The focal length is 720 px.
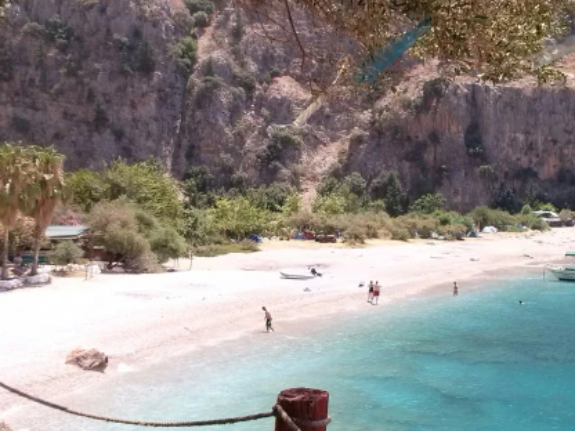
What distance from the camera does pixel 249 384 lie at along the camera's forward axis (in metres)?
16.5

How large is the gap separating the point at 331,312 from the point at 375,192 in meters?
43.4

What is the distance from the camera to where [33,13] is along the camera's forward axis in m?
68.1

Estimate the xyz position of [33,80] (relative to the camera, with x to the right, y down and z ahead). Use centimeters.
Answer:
(-2193, -1182, 6553)

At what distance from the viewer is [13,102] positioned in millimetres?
64440

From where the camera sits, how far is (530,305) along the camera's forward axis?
30.3 m

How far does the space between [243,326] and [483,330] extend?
27.2ft

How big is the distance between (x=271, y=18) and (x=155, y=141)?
2514 inches

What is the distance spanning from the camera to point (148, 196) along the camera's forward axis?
123 ft

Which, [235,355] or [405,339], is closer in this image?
[235,355]

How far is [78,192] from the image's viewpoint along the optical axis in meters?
36.7

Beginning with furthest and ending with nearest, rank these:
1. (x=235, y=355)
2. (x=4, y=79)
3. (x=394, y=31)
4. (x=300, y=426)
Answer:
1. (x=4, y=79)
2. (x=235, y=355)
3. (x=394, y=31)
4. (x=300, y=426)

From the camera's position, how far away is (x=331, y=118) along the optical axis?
76143 mm

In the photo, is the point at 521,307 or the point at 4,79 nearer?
the point at 521,307

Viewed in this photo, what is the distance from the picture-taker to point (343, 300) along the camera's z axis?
29.0 m

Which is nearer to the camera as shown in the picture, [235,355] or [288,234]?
[235,355]

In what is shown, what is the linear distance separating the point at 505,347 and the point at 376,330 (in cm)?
432

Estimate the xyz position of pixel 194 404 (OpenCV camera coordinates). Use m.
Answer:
(-1.81, 3.72, 14.73)

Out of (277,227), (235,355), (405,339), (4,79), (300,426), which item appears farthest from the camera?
(4,79)

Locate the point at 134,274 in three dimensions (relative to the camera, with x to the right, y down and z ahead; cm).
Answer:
(-610, 236, 3022)

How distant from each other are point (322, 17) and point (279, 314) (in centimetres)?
2067

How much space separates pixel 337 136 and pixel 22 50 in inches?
1196

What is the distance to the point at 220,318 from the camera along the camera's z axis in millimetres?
23427
